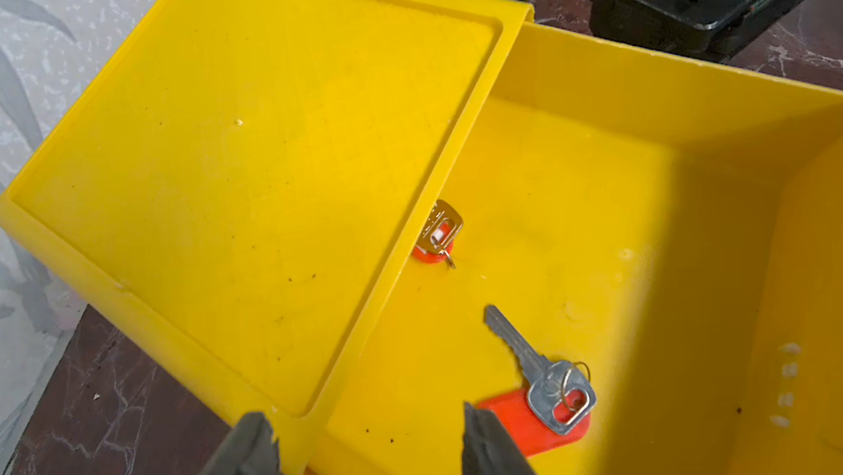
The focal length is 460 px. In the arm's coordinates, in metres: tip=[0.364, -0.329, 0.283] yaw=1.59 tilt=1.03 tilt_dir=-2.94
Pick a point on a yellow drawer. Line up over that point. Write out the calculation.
Yellow drawer: at (821, 332)
Spot straight below the gripper: (446, 451)
Gap right in the image: about 0.126 m
Gap up in the image: about 0.029 m
Image right, in the arm's axes = (cos(yaw), sin(yaw)) = (cos(1.59), sin(1.59)) = (-0.019, 1.000)
Image up, in the arm's axes = (-sin(yaw), cos(yaw)) = (-1.000, -0.019)
Move = gap right * image right + gap up * image up = 0.126 * (-0.019, 1.000) + 0.029 * (-1.000, -0.019) = (-0.031, 0.125) m
Target = tip + move = (0.364, -0.329) + (-0.031, 0.125) = (0.333, -0.204) m
Length of the move = sqrt((-0.031)^2 + 0.125^2) = 0.129 m
Lined up before the move (within 0.02 m)? 0.129 >= 0.02, so no
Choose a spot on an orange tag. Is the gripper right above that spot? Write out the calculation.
Orange tag: at (428, 255)
Spot straight below the gripper: (446, 451)
Gap right in the image: about -0.001 m
Gap up in the image: about 0.077 m
Image right, in the arm's axes = (cos(yaw), sin(yaw)) = (cos(1.59), sin(1.59)) = (-0.019, 1.000)
Image up, in the arm's axes = (-sin(yaw), cos(yaw)) = (-1.000, -0.019)
Move = gap right * image right + gap up * image up = -0.001 * (-0.019, 1.000) + 0.077 * (-1.000, -0.019) = (-0.077, -0.002) m
Target = tip + move = (0.364, -0.329) + (-0.077, -0.002) = (0.287, -0.331) m
Length of the move = sqrt((-0.077)^2 + (-0.002)^2) = 0.077 m
Lined up (within 0.02 m)? 0.077 >= 0.02, so no
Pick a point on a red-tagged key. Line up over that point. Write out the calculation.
Red-tagged key: at (544, 399)
Spot straight below the gripper: (446, 451)
Gap right in the image: about 0.042 m
Gap up in the image: about 0.017 m
Image right, in the arm's axes = (cos(yaw), sin(yaw)) = (cos(1.59), sin(1.59)) = (-0.019, 1.000)
Image up, in the arm's axes = (-sin(yaw), cos(yaw)) = (-1.000, -0.019)
Move = gap right * image right + gap up * image up = 0.042 * (-0.019, 1.000) + 0.017 * (-1.000, -0.019) = (-0.018, 0.042) m
Target = tip + move = (0.364, -0.329) + (-0.018, 0.042) = (0.346, -0.287) m
Length of the move = sqrt((-0.018)^2 + 0.042^2) = 0.046 m
Lined up before the move (within 0.02 m)? 0.046 >= 0.02, so no
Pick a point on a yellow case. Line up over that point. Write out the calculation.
Yellow case: at (264, 161)
Spot straight below the gripper: (446, 451)
Gap right in the image: about -0.059 m
Gap up in the image: about 0.100 m
Image right, in the arm's axes = (cos(yaw), sin(yaw)) = (cos(1.59), sin(1.59)) = (-0.019, 1.000)
Image up, in the arm's axes = (-sin(yaw), cos(yaw)) = (-1.000, -0.019)
Move = gap right * image right + gap up * image up = -0.059 * (-0.019, 1.000) + 0.100 * (-1.000, -0.019) = (-0.099, -0.061) m
Target = tip + move = (0.364, -0.329) + (-0.099, -0.061) = (0.265, -0.390) m
Length of the move = sqrt((-0.099)^2 + (-0.061)^2) = 0.116 m
Lined up before the move (within 0.02 m)? 0.116 >= 0.02, so no
